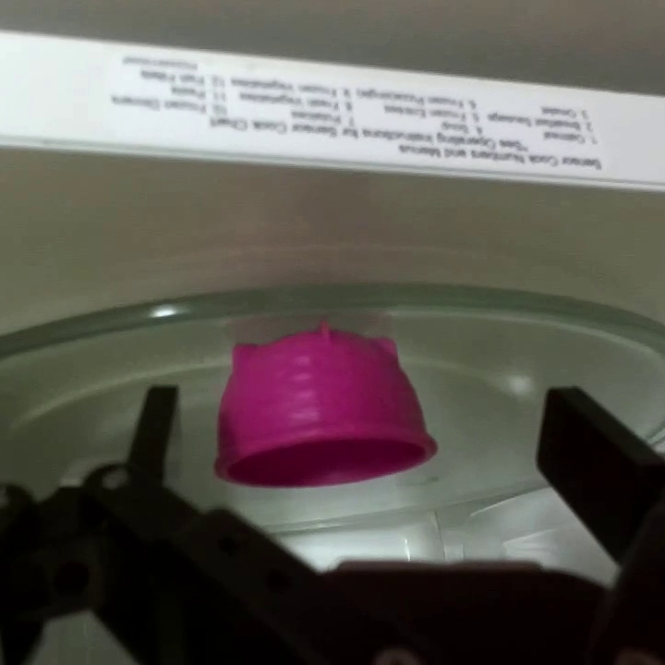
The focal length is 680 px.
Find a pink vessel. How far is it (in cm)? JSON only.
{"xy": [322, 407], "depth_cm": 16.5}
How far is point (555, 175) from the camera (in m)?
0.165
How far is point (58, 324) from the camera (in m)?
0.179
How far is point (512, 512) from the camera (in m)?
0.478
